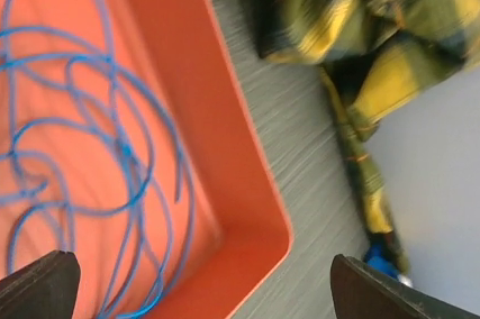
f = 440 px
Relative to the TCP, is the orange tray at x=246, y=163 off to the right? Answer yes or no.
Yes.
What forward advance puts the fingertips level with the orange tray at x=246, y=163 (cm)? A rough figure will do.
11
